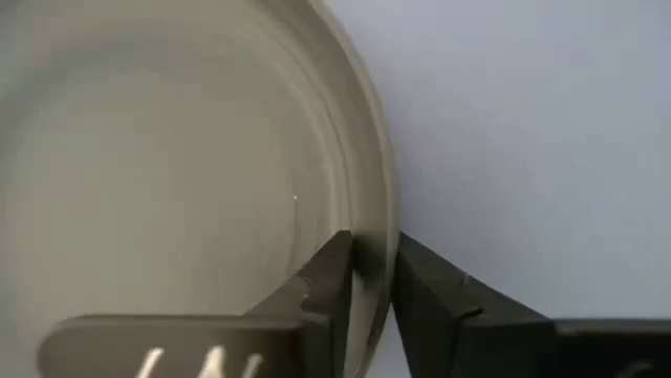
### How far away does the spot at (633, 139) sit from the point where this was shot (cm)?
roughly 9.7 centimetres

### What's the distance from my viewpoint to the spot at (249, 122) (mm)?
roughly 130 millimetres

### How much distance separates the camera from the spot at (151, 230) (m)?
roughly 0.136 metres

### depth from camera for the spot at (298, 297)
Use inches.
roughly 2.5 inches

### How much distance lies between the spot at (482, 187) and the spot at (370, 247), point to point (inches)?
roughly 1.5 inches

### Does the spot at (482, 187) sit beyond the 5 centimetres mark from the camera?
yes

